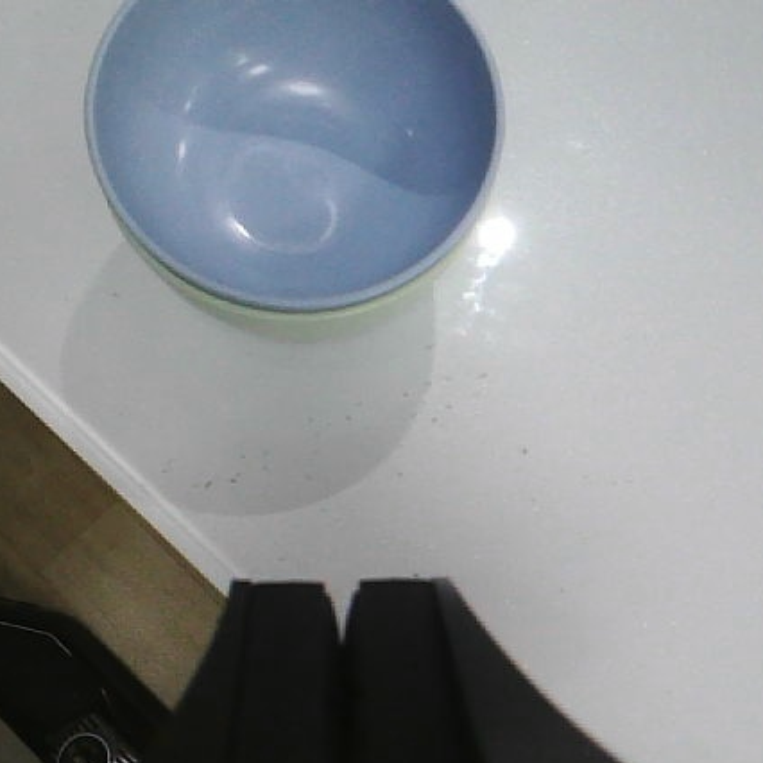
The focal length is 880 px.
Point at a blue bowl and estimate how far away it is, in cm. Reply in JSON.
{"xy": [292, 151], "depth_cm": 34.1}
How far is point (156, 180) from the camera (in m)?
0.311
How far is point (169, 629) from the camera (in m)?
1.121
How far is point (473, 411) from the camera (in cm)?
32.9
